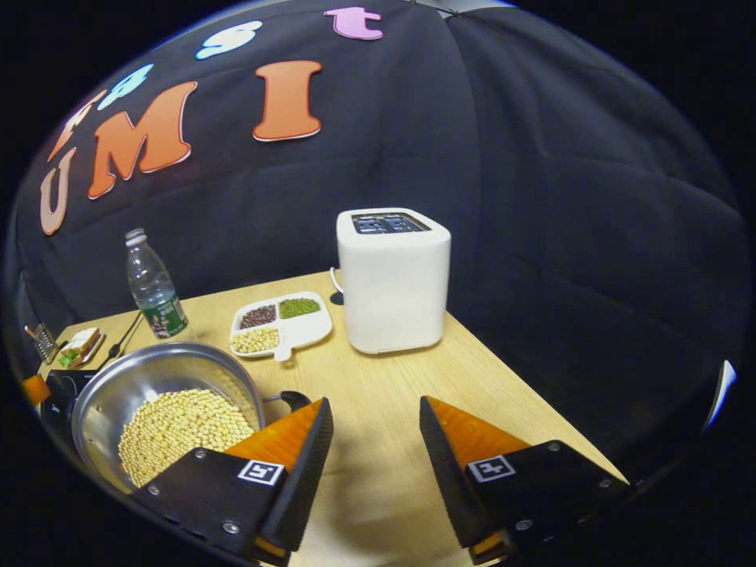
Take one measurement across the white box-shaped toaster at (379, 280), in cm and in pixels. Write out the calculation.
Physical span ≈ 11.6 cm
Edge pixels: (341, 283), (449, 276)
Apparent span = √((449 − 341)² + (283 − 276)²) = 108 px
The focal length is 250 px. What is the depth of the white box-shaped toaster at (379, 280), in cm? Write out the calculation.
Distance from the camera = focal length × physical span ÷ apparent span = 250 × 11.6 ÷ 108 = 26.9 cm
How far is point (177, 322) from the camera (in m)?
0.273
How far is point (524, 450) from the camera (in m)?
0.064
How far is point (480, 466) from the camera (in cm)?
6.3
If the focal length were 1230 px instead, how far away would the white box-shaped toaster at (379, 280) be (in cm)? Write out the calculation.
Distance from the camera = focal length × physical span ÷ apparent span = 1230 × 11.6 ÷ 108 = 132.1 cm
